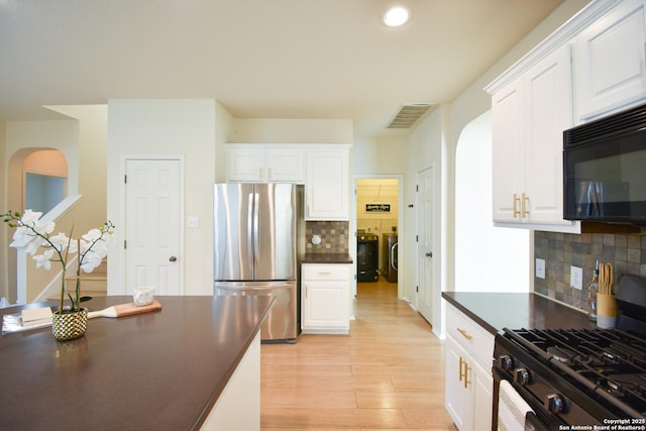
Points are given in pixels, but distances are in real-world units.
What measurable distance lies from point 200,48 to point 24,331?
6.70ft

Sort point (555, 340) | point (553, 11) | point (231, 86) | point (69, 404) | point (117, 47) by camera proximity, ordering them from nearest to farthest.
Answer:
1. point (69, 404)
2. point (555, 340)
3. point (553, 11)
4. point (117, 47)
5. point (231, 86)

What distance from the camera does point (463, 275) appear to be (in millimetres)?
3006

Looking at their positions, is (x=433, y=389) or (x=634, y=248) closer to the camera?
(x=634, y=248)

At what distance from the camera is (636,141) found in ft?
3.08

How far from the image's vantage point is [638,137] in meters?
0.93

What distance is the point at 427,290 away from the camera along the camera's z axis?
12.1ft

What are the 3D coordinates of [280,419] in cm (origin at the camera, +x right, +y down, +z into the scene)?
(-29, 140, 197)

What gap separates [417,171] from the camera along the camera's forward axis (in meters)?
4.08

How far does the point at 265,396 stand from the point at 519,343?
6.11ft

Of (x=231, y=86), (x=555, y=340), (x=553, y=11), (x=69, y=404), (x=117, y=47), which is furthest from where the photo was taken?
(x=231, y=86)

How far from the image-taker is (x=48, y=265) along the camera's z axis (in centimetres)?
114

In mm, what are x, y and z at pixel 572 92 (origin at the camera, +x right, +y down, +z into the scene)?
(1091, -538, 1258)

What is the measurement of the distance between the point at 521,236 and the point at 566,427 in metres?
2.61

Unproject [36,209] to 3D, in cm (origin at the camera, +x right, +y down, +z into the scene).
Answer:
(-574, -12, 578)

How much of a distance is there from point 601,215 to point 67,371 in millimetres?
1909

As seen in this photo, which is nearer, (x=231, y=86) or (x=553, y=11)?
(x=553, y=11)

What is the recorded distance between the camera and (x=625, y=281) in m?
1.27

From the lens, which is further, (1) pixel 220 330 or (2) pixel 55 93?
(2) pixel 55 93

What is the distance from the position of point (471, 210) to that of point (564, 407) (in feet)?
7.82

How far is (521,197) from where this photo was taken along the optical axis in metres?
1.57

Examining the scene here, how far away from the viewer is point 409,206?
4449 millimetres

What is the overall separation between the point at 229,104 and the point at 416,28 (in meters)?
2.17
